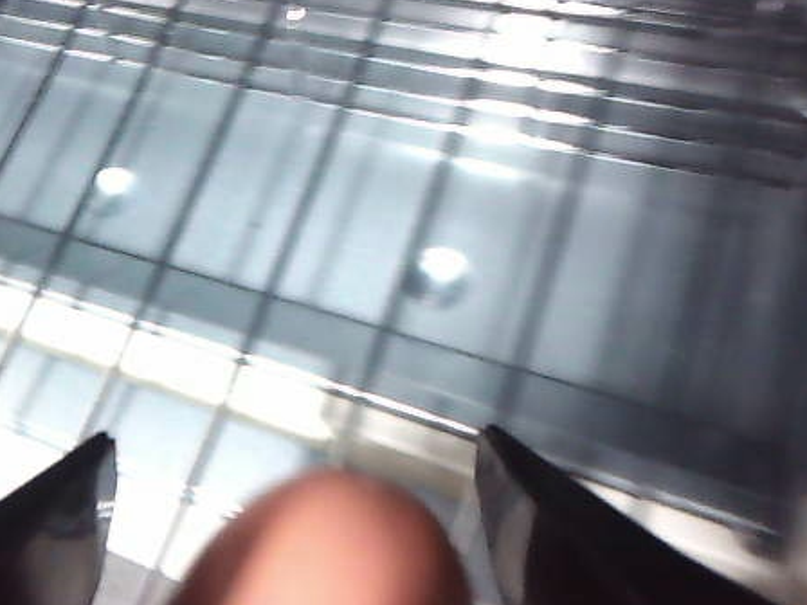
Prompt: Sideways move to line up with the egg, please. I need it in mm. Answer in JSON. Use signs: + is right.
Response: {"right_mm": 2}

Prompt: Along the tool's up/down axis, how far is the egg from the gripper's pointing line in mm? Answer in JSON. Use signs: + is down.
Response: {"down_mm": 6}

